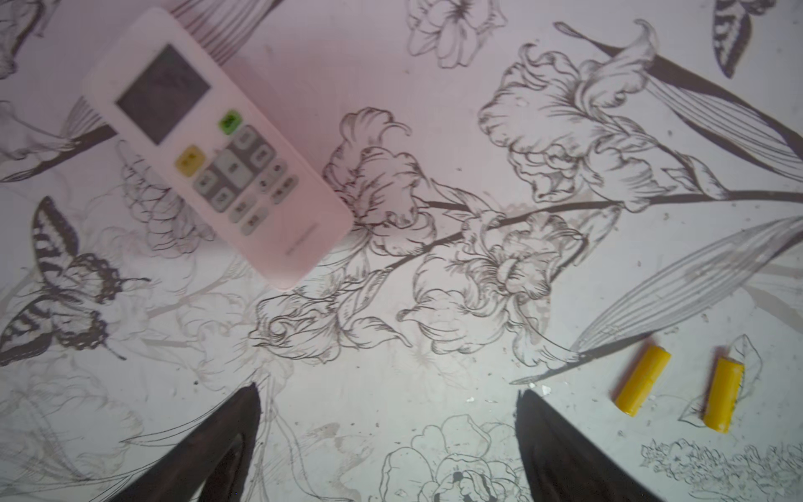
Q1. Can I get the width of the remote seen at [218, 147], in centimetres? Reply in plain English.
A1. The width of the remote seen at [218, 147] is 5.5 cm.

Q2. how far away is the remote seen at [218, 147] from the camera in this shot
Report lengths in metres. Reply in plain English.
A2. Measured from the camera, the remote seen at [218, 147] is 0.136 m away.

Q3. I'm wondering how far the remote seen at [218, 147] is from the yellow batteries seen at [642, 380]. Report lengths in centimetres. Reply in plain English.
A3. distance from the yellow batteries seen at [642, 380] to the remote seen at [218, 147] is roughly 26.9 cm

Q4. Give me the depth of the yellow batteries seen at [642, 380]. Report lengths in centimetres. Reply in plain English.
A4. The yellow batteries seen at [642, 380] sits 17.2 cm from the camera.

